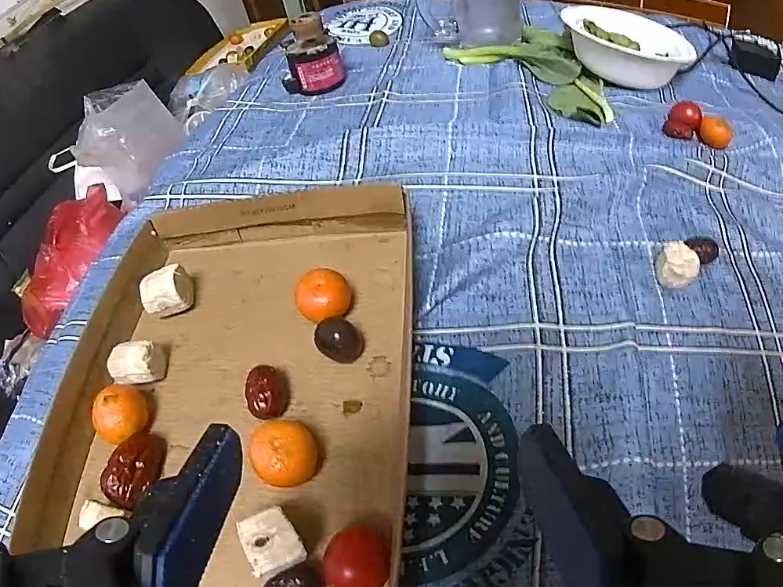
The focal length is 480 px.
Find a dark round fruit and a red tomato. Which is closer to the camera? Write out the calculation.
Dark round fruit: pixel (338, 339), depth ≈ 26.3 cm
Red tomato: pixel (357, 561), depth ≈ 18.1 cm
Depths: 18.1 < 26.3
Closer to the camera: red tomato
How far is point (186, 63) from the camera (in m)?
1.115
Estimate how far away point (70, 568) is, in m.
0.060
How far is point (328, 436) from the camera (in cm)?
24.6
